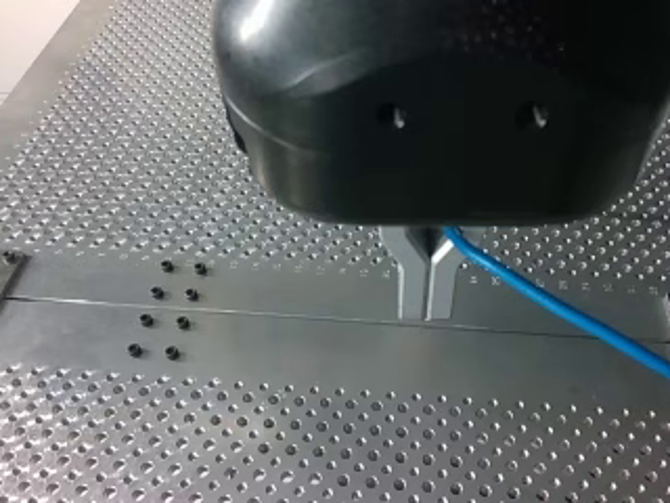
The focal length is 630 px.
- farther from viewpoint the spot at pixel (398, 443) vs the spot at pixel (279, 325): The spot at pixel (279, 325).
- farther from viewpoint the spot at pixel (84, 89) vs the spot at pixel (415, 327): The spot at pixel (84, 89).
- the spot at pixel (589, 392) distance from lens: 0.486 meters.
- range to the spot at pixel (281, 436): 0.474 meters.
- the spot at pixel (568, 374) distance from viewpoint: 0.499 meters.
- d(the spot at pixel (415, 327), the spot at pixel (398, 443)): 0.106 meters.
- the spot at pixel (281, 436) ↔ the spot at pixel (568, 374) distance: 0.232 meters.
